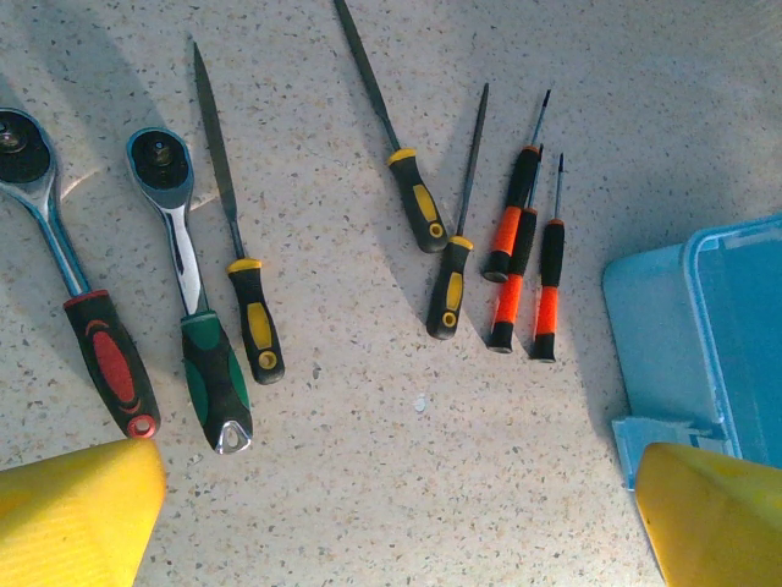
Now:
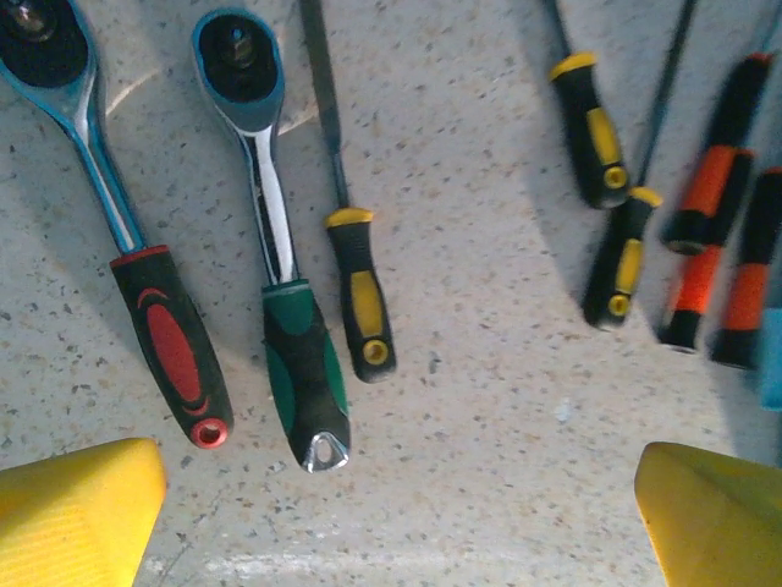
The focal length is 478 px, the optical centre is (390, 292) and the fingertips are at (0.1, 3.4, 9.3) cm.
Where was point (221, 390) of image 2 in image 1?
[151, 395]
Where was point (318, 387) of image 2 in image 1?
[225, 387]
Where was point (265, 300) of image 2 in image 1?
[183, 327]
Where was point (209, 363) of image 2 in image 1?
[141, 375]
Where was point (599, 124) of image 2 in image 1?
[422, 194]
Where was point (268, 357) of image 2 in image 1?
[186, 371]
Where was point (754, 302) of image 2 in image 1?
[551, 314]
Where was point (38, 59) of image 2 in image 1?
[12, 164]
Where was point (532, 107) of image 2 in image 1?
[376, 185]
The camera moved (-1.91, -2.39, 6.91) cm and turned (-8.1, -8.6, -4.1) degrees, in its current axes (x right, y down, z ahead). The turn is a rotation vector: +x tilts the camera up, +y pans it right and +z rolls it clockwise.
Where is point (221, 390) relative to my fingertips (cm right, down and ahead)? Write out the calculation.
In image 1: (151, 395)
Lens distortion: small
With the camera's turn undone = (151, 395) rotated by (8.1, 8.6, 4.1) degrees = (234, 308)
Disparity in y = 308 - 390 = -82 px
Pixels from centre = 308 - 292 = 16 px
Depth = (focal length * move down - pixels from centre * move ahead) / disparity = (478 * (-2.39) - 16 * 6.91) / (-82) = (-1142.42 - 110.56) / (-82) = -1252.98 / (-82) = 15.3 cm
Right of the camera = (x - centre x) * depth / focal length = (221 - 390) * 15.3 / 478 = -5.4 cm
Down from the camera = (y - centre y) * depth / focal length = (390 - 292) * 15.3 / 478 = 3.1 cm
Offset = (right, down, depth) - fingertips = (-5.4, 3.1, 15.3) - (0.1, 3.4, 9.3) = (-5.5, -0.3, 6.0) cm
Is that point where the fingertips would close? no
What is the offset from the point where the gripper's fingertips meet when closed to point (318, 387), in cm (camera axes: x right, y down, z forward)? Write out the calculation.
In image 1: (225, 387)
Lens distortion: small
With the camera's turn undone = (225, 387) rotated by (8.1, 8.6, 4.1) degrees = (300, 307)
Disparity in y = 307 - 387 = -80 px
Pixels from centre = 307 - 292 = 15 px
Depth = (focal length * move down - pixels from centre * move ahead) / disparity = (478 * (-2.39) - 15 * 6.91) / (-80) = (-1142.42 - 103.65) / (-80) = -1246.07 / (-80) = 15.6 cm
Right of the camera = (x - centre x) * depth / focal length = (318 - 390) * 15.6 / 478 = -2.3 cm
Down from the camera = (y - centre y) * depth / focal length = (387 - 292) * 15.6 / 478 = 3.1 cm
Offset = (right, down, depth) - fingertips = (-2.3, 3.1, 15.6) - (0.1, 3.4, 9.3) = (-2.4, -0.3, 6.3) cm
Is that point where the fingertips would close? no
